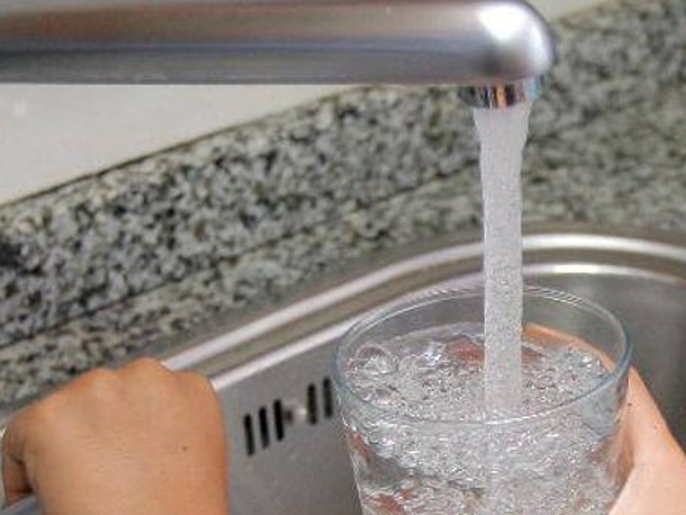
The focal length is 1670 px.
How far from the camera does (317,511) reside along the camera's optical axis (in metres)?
0.93

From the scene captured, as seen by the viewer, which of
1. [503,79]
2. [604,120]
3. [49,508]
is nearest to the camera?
[503,79]

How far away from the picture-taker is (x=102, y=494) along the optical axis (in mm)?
603

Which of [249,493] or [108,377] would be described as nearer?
[108,377]

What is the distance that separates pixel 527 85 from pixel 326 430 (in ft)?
1.54

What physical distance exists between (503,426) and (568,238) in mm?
375

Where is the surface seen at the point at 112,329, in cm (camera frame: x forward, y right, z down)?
(92, -13, 4)

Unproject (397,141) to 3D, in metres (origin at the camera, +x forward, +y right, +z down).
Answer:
(1.03, 0.03, -0.07)

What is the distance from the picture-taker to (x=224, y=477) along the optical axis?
25.5 inches

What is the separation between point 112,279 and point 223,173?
9 cm

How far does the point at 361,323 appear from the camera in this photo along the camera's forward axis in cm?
69

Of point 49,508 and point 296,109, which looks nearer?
point 49,508

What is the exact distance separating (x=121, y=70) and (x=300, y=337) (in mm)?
389

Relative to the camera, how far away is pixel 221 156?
0.96 metres

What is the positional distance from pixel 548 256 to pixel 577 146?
0.50 feet

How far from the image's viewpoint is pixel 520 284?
57cm

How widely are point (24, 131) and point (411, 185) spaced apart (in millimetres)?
266

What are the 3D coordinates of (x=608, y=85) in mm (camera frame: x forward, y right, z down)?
(1132, 179, -116)

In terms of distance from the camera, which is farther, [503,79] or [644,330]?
[644,330]

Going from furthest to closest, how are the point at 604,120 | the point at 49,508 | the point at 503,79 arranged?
the point at 604,120
the point at 49,508
the point at 503,79

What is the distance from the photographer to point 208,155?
3.13ft

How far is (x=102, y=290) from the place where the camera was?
933mm

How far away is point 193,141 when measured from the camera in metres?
0.96
